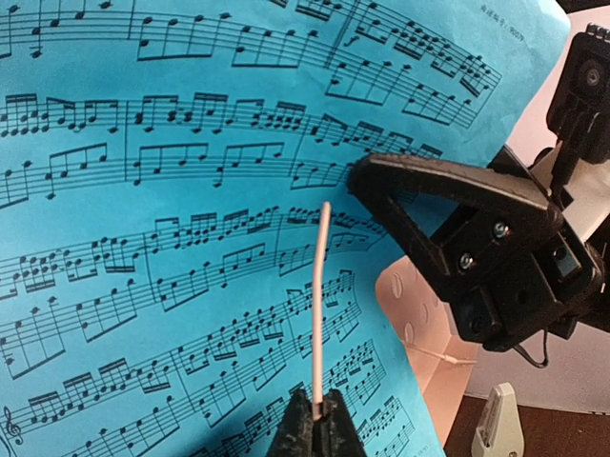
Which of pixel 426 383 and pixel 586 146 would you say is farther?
pixel 426 383

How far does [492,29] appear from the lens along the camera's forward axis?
0.243 feet

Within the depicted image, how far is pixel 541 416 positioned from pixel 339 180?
0.867 metres

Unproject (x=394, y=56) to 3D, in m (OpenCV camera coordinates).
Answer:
(0.023, -0.052, 0.081)

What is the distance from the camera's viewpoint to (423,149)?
0.355 feet

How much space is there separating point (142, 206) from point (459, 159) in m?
0.111

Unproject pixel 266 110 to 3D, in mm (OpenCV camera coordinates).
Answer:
(-13, -35, 83)

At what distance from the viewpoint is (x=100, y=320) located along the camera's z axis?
2.95 inches

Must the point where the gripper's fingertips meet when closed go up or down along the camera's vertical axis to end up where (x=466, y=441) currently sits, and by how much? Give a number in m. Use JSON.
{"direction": "down", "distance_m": 0.430}

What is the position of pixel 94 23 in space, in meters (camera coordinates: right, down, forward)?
(-0.049, -0.048, 0.049)

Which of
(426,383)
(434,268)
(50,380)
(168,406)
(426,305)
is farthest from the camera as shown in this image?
(426,305)

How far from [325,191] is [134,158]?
65 millimetres

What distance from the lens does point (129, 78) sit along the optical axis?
0.061 m

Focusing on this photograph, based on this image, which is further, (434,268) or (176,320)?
(434,268)

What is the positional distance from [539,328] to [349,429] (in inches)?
3.96

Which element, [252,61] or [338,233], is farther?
[338,233]

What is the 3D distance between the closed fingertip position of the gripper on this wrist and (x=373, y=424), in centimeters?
6.7

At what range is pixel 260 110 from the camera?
8.2 centimetres

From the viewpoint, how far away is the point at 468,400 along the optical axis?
744 millimetres

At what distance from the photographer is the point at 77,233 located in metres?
0.070

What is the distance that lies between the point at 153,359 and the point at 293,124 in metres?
0.083

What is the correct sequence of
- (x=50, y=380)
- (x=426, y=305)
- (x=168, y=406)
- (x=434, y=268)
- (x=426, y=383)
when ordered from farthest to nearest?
(x=426, y=305) → (x=426, y=383) → (x=434, y=268) → (x=168, y=406) → (x=50, y=380)

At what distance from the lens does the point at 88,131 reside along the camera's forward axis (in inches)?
2.48

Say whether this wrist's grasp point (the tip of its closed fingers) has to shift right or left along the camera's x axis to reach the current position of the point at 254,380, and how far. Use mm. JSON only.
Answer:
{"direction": "left", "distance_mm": 24}

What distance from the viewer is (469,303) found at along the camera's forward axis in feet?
0.428

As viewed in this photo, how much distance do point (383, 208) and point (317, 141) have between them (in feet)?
0.122

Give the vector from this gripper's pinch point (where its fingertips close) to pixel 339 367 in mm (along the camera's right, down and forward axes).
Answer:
(11, 8, 50)
